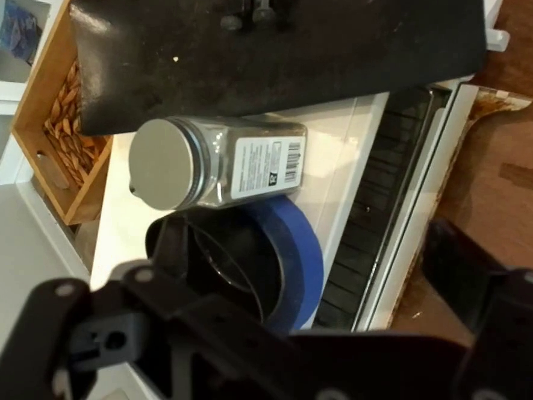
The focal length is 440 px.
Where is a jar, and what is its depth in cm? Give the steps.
Pixel: (215, 162)
Opposite edges: (217, 117), (217, 207)
Size in pixels = 207 - 117 = 90 px
Real size ≈ 4.4 cm
Depth = focal length × real size / size in pixels = 440 × 4.4 / 90 = 21.5 cm
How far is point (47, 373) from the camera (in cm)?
8.1
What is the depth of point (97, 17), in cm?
31.6
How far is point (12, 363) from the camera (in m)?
0.084
